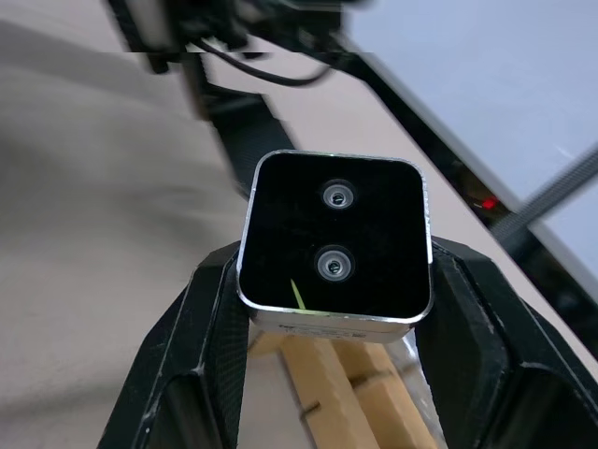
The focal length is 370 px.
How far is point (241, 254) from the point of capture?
8.2cm

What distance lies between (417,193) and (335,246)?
24 mm

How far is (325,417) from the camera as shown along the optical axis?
0.208 metres

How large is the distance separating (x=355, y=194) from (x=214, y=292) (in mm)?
41

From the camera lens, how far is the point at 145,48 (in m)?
0.164

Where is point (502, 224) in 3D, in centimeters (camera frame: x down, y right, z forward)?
(0.6, 45.5, 79.9)

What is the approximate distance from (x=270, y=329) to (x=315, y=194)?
34mm

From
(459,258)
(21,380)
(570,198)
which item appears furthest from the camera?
(570,198)

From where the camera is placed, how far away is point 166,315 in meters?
0.070

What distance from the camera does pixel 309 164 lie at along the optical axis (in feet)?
0.307

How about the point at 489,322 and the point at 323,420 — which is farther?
the point at 323,420

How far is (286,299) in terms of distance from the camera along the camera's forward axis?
0.261 ft

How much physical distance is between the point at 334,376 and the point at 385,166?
159 millimetres

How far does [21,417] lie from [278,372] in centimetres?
13.4

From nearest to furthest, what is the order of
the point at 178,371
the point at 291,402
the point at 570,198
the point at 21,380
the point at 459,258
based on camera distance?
the point at 178,371, the point at 459,258, the point at 21,380, the point at 291,402, the point at 570,198

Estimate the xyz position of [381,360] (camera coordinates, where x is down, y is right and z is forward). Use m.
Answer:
(0.089, 0.057, 0.236)

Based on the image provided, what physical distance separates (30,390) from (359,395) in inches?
6.68

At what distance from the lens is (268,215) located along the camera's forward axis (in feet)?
0.288

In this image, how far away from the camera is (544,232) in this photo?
0.747 metres

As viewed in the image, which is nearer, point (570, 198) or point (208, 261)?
point (208, 261)

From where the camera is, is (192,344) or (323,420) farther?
(323,420)

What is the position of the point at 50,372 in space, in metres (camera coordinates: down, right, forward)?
(0.071, -0.114, 0.171)

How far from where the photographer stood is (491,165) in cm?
81.6
